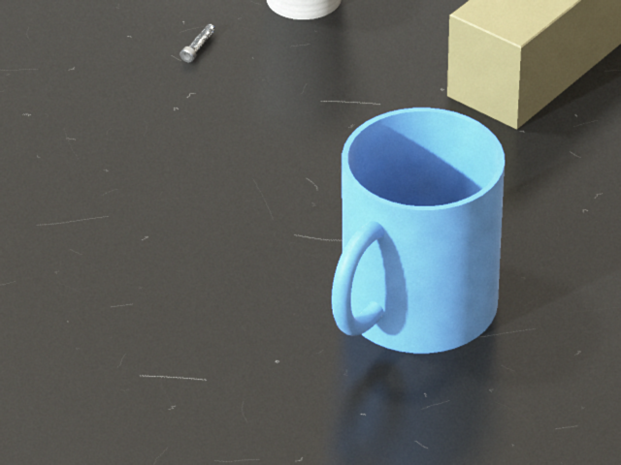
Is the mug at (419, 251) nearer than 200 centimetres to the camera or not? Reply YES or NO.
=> YES
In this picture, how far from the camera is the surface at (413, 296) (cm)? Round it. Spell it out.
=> one hundred forty-three centimetres
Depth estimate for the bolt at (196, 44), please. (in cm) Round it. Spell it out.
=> one hundred sixty-six centimetres
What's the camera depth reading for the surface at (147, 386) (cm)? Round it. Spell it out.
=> one hundred forty-four centimetres
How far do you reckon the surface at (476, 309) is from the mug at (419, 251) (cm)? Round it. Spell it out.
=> six centimetres
